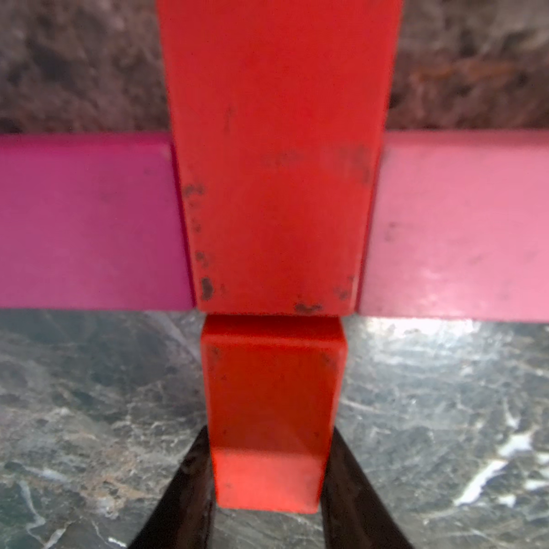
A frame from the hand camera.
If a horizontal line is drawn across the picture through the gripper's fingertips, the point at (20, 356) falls above it.
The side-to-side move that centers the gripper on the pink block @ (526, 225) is 4.0 cm right.
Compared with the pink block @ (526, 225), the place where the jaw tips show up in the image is lower.
